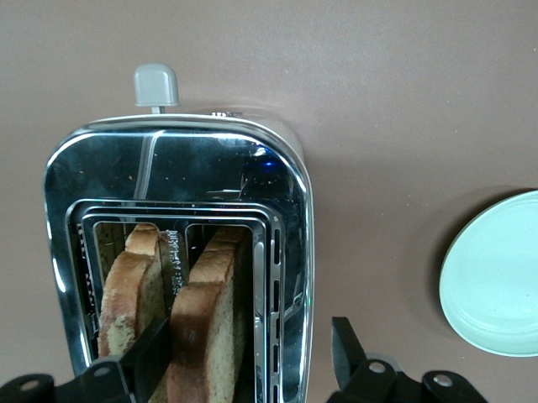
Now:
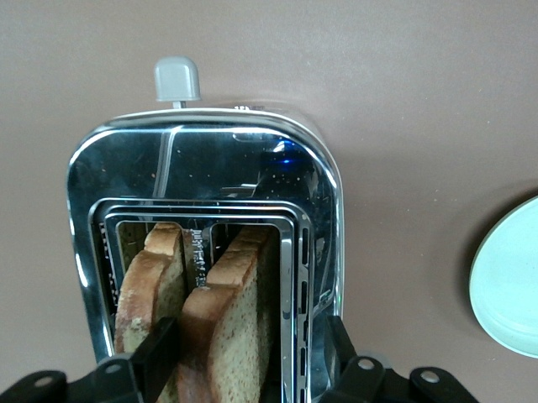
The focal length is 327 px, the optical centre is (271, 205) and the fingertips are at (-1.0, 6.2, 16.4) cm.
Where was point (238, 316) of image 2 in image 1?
[221, 312]
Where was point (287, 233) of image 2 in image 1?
[260, 234]
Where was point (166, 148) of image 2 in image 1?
[148, 151]
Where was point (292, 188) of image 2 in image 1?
[263, 191]
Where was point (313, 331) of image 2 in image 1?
[284, 328]
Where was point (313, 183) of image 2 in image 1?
[283, 187]
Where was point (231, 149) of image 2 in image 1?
[205, 153]
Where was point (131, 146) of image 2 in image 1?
[109, 149]
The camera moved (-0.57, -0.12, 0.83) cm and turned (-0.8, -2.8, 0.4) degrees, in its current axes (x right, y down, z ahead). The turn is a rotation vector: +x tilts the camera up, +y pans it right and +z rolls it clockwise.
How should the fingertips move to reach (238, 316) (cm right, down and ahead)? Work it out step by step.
Match in image 1: (221, 312)
Lens distortion: small
With the camera's turn undone = (221, 312) rotated by (0.8, 2.8, -0.4) degrees = (238, 307)
Shift in y = 307 - 316 = -9 px, too small to triangulate
Estimated depth ~ 15.5 cm
Right of the camera = (x - centre x) * depth / focal length = (238 - 271) * 15.5 / 327 = -1.6 cm
Down from the camera = (y - centre y) * depth / focal length = (316 - 205) * 15.5 / 327 = 5.3 cm
Offset = (right, down, depth) - fingertips = (-1.6, 5.3, 15.5) - (-1.0, 6.2, 16.4) = (-0.6, -0.9, -0.9) cm
Between the fingers? yes
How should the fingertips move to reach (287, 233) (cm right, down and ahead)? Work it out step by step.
Match in image 1: (260, 234)
Lens distortion: small
With the camera's turn undone = (260, 234) rotated by (0.8, 2.8, -0.4) degrees = (276, 229)
Shift in x = 276 - 287 = -11 px
Pixels from centre = 276 - 271 = 5 px
Depth = (focal length * move right - pixels from centre * move ahead) / shift = (327 * (-0.57) - 5 * 0.83) / (-11) = (-186.39 - 4.15) / (-11) = -190.54 / (-11) = 17.3 cm
Right of the camera = (x - centre x) * depth / focal length = (287 - 271) * 17.3 / 327 = 0.8 cm
Down from the camera = (y - centre y) * depth / focal length = (233 - 205) * 17.3 / 327 = 1.5 cm
Offset = (right, down, depth) - fingertips = (0.8, 1.5, 17.3) - (-1.0, 6.2, 16.4) = (1.8, -4.7, 0.9) cm
Between the fingers? no
